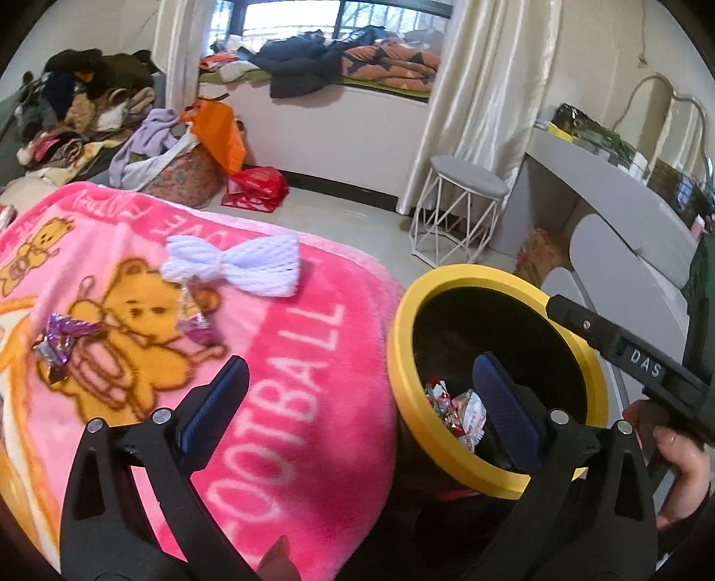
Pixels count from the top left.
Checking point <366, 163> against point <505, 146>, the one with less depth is point <505, 146>.
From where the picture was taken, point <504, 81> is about 81.3 cm away.
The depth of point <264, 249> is 24.5 cm.
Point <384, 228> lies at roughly 136.6 cm from the camera.
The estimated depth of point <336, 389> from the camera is 20.4 cm.
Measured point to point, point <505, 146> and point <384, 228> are 73.8 cm apart.
